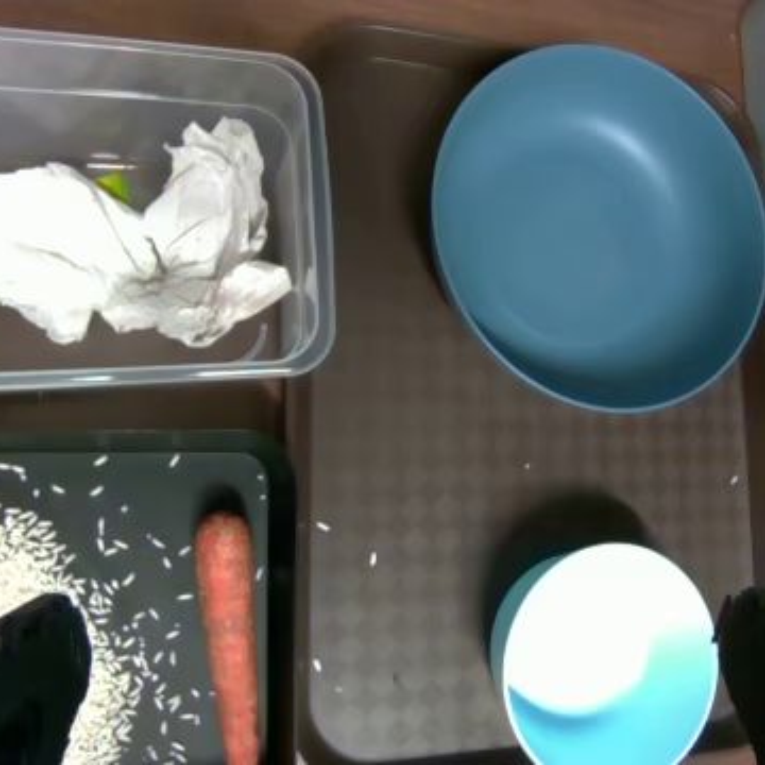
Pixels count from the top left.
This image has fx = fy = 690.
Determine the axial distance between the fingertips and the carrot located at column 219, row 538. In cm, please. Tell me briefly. Approx. 18.6cm.
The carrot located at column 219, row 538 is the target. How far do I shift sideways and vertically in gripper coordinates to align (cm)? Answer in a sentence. The gripper should go 8.2cm left and 13.4cm down.
